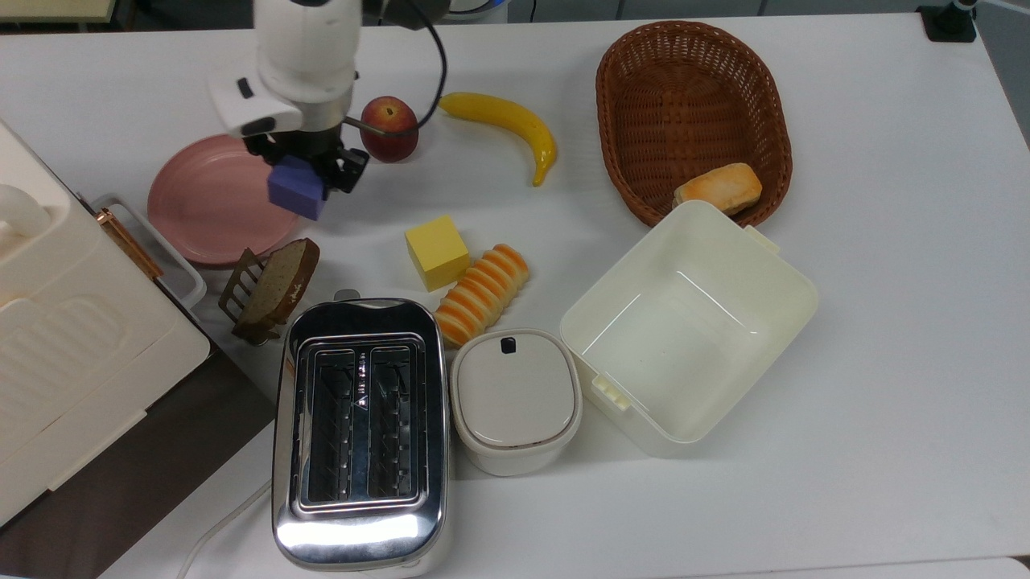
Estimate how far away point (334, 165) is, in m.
0.82
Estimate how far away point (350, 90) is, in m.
0.67
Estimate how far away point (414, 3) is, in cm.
64.2
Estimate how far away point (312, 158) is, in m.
0.77
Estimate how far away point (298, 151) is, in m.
0.73
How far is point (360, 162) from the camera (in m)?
0.78
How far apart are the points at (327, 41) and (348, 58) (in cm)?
3.9
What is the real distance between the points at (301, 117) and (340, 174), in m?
0.16
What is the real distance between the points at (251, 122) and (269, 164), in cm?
19.0
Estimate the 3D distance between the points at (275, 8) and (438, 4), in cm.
15.7
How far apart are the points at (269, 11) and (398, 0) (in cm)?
12.8
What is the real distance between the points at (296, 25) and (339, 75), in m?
0.08
